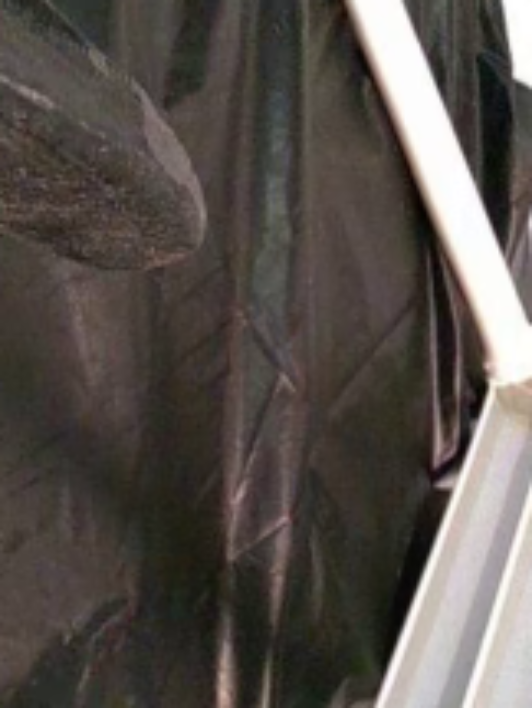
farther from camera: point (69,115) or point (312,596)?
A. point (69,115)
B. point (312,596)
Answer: B. point (312,596)
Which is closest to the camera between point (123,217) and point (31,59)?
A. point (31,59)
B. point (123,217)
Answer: A. point (31,59)
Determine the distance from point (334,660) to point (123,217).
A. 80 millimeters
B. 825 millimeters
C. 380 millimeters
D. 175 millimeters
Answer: C. 380 millimeters
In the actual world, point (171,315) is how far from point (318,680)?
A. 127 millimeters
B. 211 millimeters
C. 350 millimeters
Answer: B. 211 millimeters
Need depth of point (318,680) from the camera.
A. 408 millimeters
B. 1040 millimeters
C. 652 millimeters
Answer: A. 408 millimeters
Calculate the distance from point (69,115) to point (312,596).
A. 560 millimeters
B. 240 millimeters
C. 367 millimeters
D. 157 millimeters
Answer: C. 367 millimeters
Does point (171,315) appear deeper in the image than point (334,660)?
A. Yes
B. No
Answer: B. No
